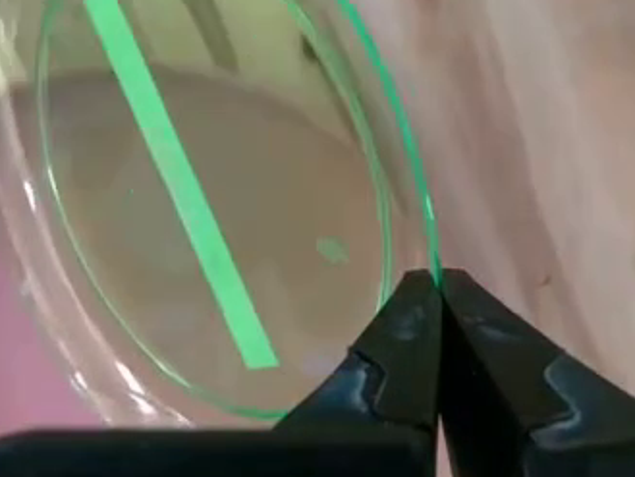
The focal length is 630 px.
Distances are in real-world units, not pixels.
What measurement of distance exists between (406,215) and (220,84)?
8.0 cm

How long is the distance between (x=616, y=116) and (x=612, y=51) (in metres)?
0.02

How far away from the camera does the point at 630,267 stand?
228mm

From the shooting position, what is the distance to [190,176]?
22.1 cm

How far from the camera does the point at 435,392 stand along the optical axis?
0.216 feet

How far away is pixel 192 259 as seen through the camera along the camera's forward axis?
22.7cm

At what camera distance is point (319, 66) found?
215 mm

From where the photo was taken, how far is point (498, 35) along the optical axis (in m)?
0.21

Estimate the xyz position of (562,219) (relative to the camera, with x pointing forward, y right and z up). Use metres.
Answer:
(0.225, 0.092, 0.007)

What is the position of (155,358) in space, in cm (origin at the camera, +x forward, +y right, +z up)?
(23.9, -5.9, -4.3)

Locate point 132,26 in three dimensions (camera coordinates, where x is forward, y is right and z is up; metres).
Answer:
(0.214, -0.063, 0.073)

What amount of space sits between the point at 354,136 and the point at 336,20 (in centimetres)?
4.1

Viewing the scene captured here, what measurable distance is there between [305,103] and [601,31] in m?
0.11

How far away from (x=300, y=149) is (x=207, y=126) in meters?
0.03

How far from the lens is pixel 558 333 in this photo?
236 millimetres

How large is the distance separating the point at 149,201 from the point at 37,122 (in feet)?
0.15

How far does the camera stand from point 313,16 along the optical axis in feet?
0.70

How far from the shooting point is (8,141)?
0.740 ft
